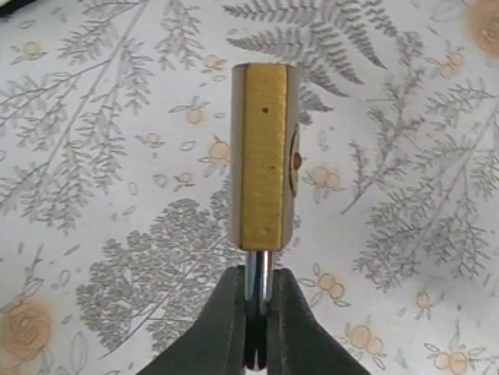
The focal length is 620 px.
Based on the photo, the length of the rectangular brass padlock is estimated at 3 cm.
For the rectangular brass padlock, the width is 1 cm.
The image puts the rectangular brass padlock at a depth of 10 cm.
